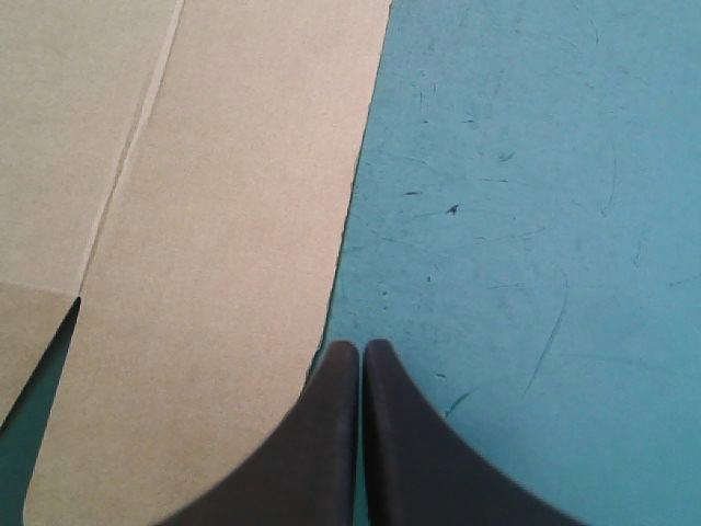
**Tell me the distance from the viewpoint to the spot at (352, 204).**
About 234 millimeters

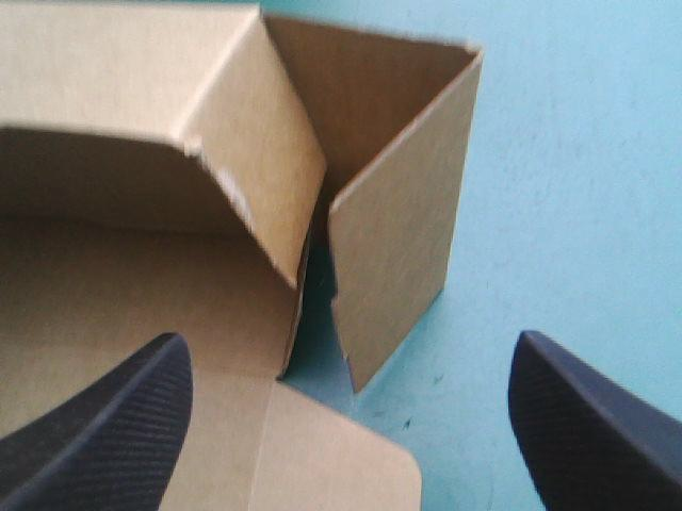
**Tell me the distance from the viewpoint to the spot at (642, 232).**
About 372 millimeters

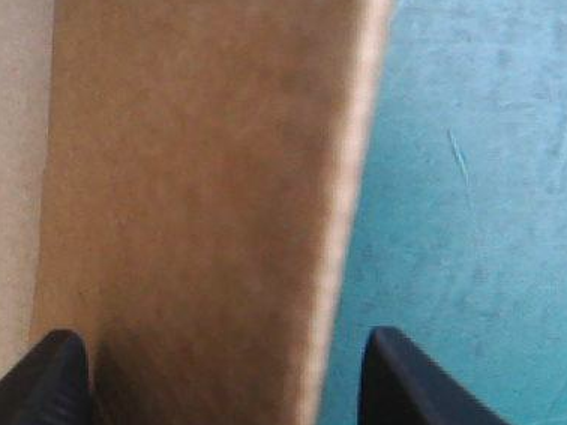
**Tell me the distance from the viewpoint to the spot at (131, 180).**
About 115 millimeters

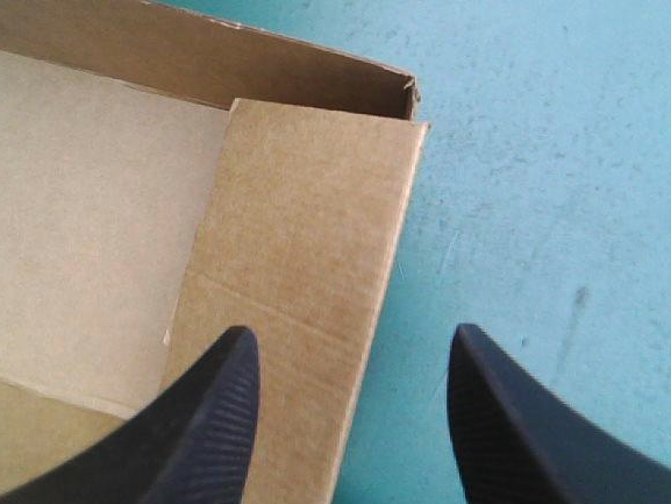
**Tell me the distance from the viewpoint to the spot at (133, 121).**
About 319 millimeters

